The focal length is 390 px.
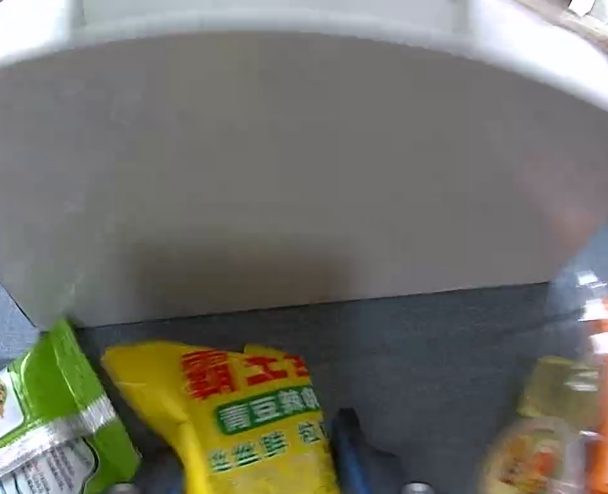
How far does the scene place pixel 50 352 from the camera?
0.128 m

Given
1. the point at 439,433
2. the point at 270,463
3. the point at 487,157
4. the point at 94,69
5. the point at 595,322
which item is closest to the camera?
the point at 94,69

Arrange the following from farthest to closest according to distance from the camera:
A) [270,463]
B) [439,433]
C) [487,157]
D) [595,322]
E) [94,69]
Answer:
[595,322] → [439,433] → [487,157] → [270,463] → [94,69]

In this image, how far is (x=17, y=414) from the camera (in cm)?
10.5

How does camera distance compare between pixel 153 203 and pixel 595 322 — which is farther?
pixel 595 322

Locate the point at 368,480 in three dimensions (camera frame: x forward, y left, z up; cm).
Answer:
(8.2, -1.7, -5.5)

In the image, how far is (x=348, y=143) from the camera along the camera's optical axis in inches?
4.15

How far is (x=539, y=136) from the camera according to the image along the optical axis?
0.371 ft

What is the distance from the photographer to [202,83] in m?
0.082

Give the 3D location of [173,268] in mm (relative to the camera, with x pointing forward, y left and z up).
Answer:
(131, 45, -7)

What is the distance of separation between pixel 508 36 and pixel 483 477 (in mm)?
268

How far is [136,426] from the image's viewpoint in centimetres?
12.6

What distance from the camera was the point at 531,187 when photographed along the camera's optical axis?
0.440ft

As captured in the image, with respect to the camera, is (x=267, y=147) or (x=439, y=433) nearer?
(x=267, y=147)

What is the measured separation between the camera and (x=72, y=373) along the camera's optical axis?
4.88 inches

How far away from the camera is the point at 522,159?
0.398 feet

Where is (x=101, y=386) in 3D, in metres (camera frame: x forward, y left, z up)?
(0.123, 0.075, -0.049)

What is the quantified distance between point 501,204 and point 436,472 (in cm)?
10.8

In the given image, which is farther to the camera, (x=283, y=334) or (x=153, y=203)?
(x=283, y=334)

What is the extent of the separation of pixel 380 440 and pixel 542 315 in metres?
0.127

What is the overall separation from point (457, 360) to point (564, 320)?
0.090 m

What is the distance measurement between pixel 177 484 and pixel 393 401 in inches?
3.87

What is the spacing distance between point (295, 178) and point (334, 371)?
0.083m
